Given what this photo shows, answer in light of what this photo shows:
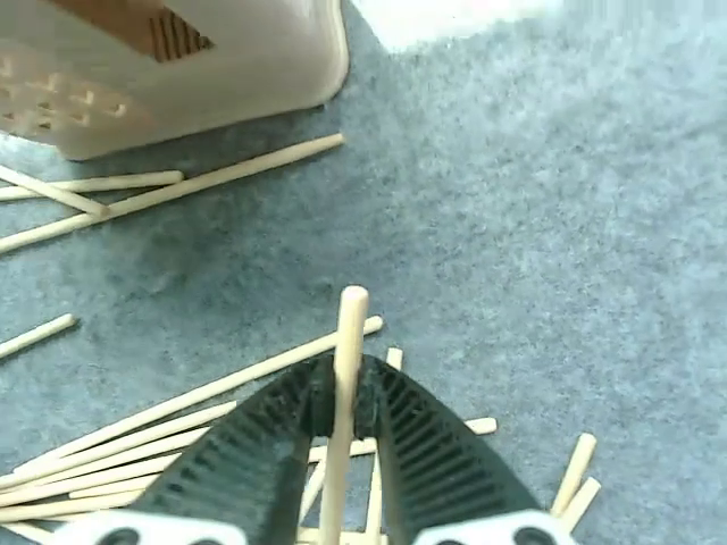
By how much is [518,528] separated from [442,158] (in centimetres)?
15.1

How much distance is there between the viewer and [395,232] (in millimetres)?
204

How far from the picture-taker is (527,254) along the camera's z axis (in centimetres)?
19.5

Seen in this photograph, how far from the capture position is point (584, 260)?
0.626ft

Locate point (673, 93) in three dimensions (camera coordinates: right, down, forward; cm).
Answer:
(10.6, -6.4, 18.4)

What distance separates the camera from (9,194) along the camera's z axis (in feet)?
0.773

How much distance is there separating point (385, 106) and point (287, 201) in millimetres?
55

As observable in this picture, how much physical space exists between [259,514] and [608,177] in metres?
0.167

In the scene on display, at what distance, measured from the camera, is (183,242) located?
22.3cm

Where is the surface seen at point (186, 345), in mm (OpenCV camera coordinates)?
(-83, 32, 224)

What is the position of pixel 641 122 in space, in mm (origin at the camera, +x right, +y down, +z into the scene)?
(96, -55, 186)

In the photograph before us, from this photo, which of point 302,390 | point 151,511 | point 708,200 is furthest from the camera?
point 708,200

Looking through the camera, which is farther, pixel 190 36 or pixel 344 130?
pixel 344 130

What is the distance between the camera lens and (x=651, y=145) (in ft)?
0.608

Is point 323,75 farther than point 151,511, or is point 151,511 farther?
point 323,75

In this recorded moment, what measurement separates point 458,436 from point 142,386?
17.8cm

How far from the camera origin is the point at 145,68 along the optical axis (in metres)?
0.161

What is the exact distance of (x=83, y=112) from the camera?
0.187 m

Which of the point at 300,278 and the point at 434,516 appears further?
the point at 300,278

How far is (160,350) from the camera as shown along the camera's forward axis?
226mm

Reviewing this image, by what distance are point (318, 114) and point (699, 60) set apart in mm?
142

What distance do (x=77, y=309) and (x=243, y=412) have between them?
0.170m

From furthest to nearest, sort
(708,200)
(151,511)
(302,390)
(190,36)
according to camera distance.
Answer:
1. (708,200)
2. (190,36)
3. (302,390)
4. (151,511)
